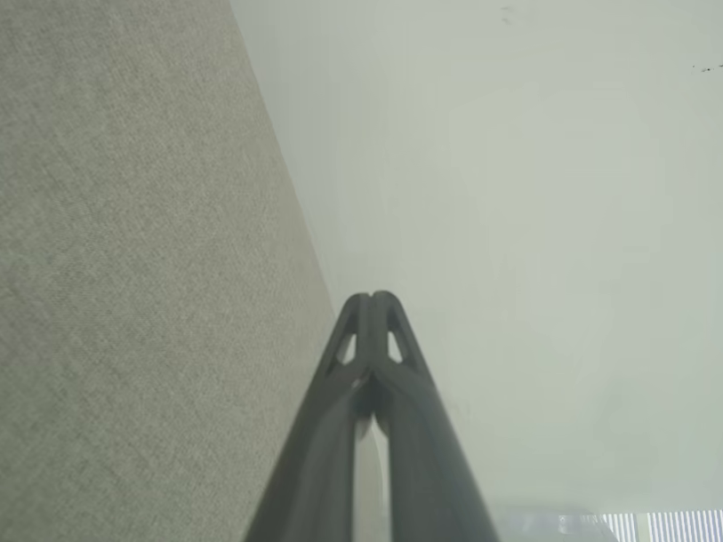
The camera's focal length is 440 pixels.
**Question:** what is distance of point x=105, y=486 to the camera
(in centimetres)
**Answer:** about 17.2 centimetres

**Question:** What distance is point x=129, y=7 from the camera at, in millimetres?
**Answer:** about 202 millimetres

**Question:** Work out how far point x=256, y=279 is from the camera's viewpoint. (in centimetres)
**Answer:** about 28.9 centimetres

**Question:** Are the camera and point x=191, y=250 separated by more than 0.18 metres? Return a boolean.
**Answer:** true

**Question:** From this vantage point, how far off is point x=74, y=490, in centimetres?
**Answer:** about 16.0 centimetres

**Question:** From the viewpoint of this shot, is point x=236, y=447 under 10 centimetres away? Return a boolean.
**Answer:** false

